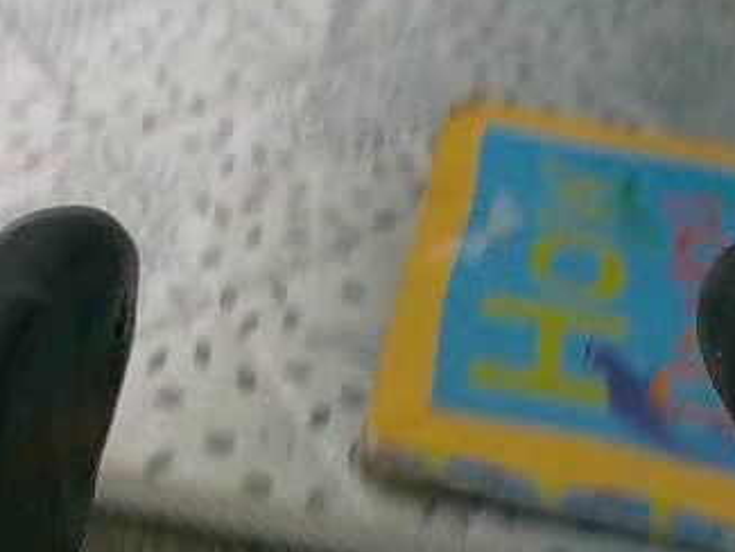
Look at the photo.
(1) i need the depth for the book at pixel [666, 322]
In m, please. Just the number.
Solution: 0.291
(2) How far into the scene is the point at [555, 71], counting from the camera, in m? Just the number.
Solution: 0.402
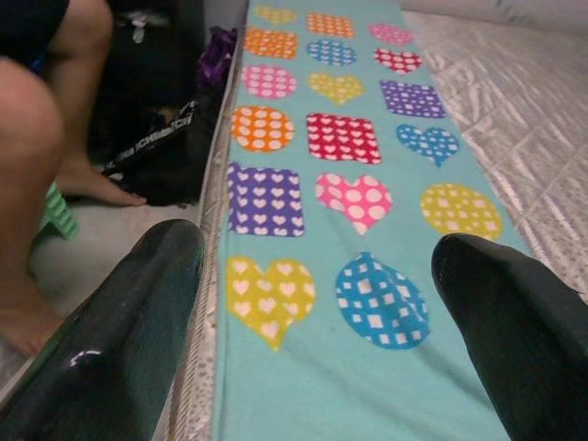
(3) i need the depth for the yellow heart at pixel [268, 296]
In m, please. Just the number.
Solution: 0.467
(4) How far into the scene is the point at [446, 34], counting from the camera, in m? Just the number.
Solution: 1.163
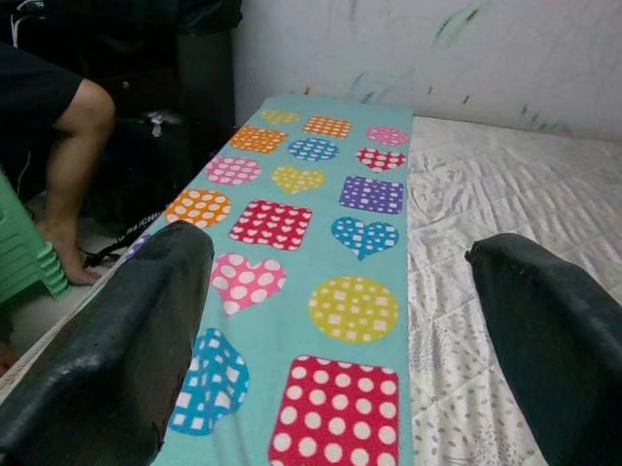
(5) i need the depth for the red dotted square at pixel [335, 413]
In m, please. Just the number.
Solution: 0.463
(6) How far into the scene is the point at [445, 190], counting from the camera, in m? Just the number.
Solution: 0.927
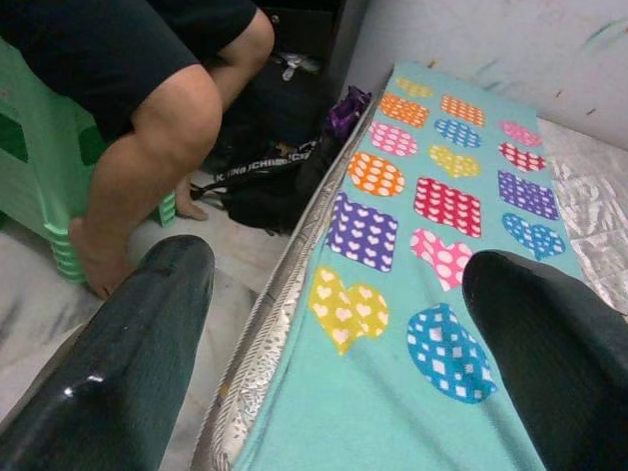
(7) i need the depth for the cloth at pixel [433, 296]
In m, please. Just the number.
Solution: 0.603
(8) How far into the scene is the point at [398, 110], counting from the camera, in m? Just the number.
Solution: 1.062
